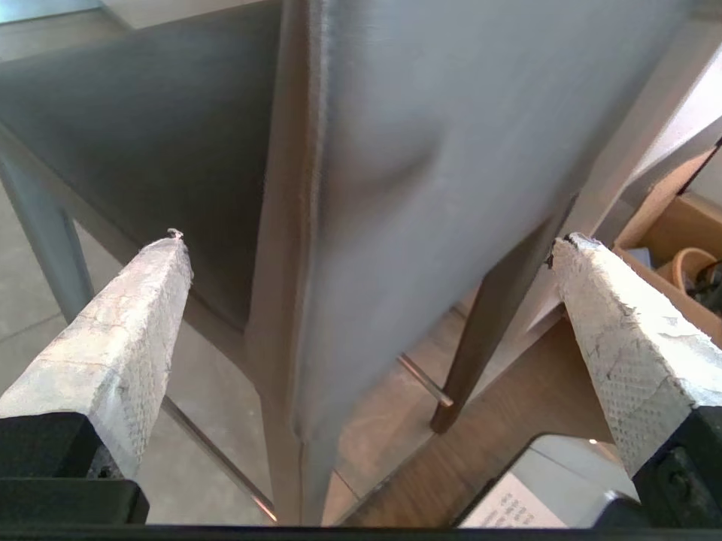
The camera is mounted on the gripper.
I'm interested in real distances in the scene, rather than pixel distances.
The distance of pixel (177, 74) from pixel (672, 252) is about 1026 mm.
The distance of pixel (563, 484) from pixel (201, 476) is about 507 mm.
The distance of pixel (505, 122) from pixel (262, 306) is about 128 mm.
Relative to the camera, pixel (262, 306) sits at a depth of 200 mm.
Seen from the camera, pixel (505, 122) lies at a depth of 210 mm.
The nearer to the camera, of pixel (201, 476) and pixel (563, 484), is pixel (563, 484).
